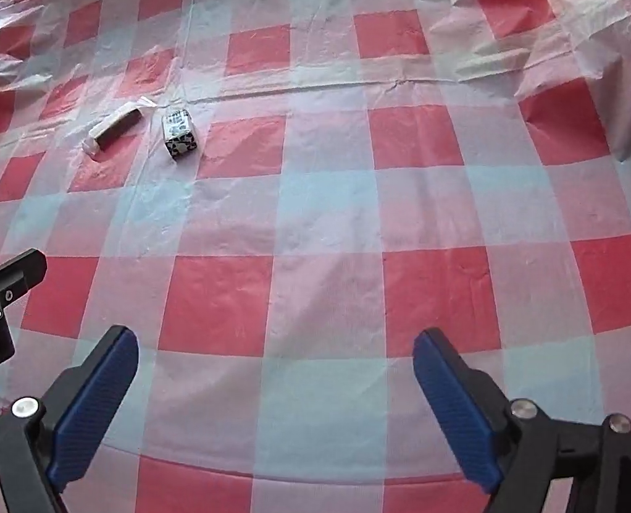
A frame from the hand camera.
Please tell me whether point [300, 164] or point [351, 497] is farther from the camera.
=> Point [300, 164].
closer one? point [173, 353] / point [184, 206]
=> That would be point [173, 353].
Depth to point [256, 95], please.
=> 26.7 centimetres, roughly.
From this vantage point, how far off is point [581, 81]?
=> Somewhere near 18.9 centimetres.
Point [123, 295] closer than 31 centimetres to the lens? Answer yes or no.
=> Yes.
